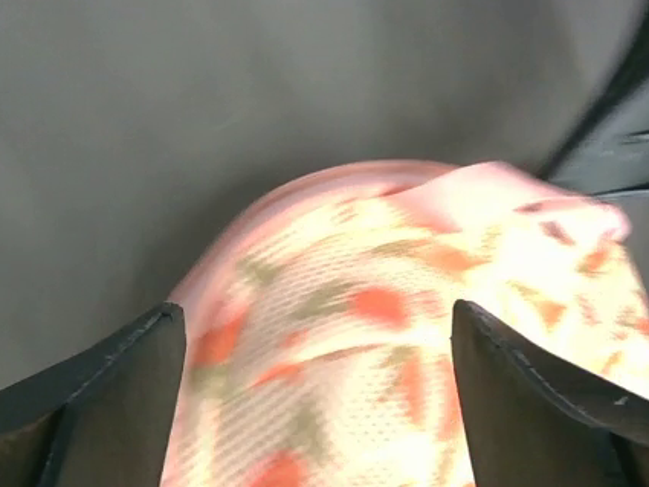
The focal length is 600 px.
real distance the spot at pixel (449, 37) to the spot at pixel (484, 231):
117mm.
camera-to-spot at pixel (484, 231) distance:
233mm.
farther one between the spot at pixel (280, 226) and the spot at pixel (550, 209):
The spot at pixel (550, 209).
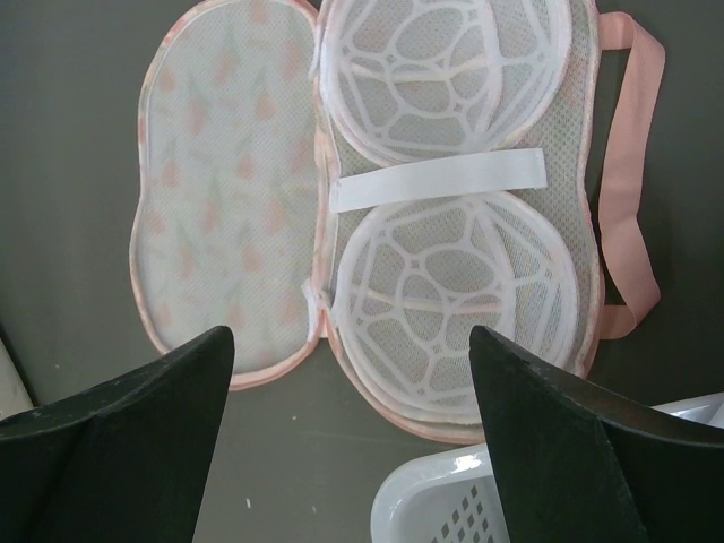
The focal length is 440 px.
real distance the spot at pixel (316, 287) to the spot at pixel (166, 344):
163mm.
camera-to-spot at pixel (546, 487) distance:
90mm.
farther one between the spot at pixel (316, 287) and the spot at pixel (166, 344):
The spot at pixel (166, 344).
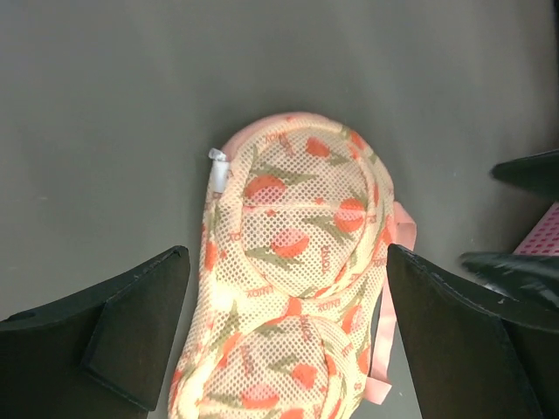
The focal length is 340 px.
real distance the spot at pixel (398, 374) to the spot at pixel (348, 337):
115mm.
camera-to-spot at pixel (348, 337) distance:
303mm.
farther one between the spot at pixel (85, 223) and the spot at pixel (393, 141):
The spot at pixel (393, 141).
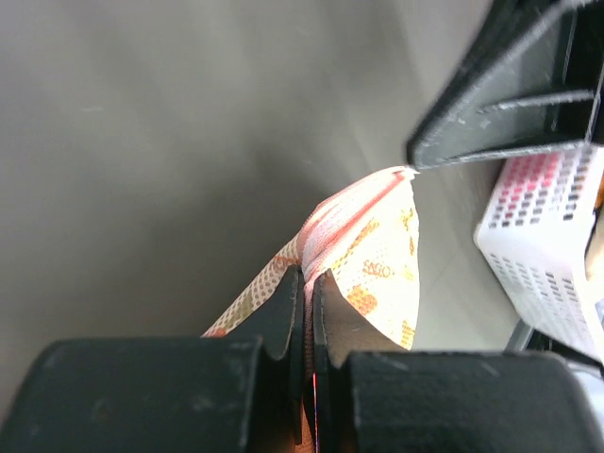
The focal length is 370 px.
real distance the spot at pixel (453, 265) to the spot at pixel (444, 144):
221mm.
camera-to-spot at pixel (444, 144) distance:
170mm.
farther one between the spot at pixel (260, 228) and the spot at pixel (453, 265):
The spot at pixel (453, 265).
